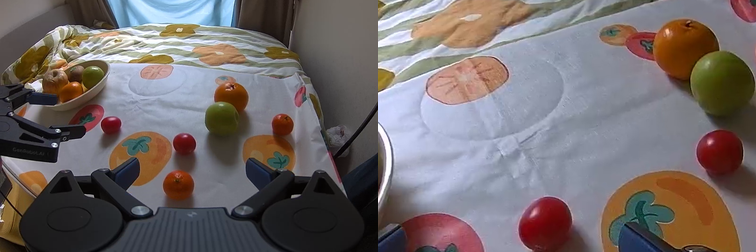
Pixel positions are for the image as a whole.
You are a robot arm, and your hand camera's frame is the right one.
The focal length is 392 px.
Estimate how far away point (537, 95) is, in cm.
34.3
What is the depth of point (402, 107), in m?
0.363
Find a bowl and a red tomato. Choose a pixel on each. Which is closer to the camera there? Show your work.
Bowl: at (381, 166), depth: about 26.8 cm
Red tomato: at (544, 224), depth: about 21.8 cm
Comparison: 21.8 < 26.8
Closer: red tomato
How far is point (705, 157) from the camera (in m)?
0.241
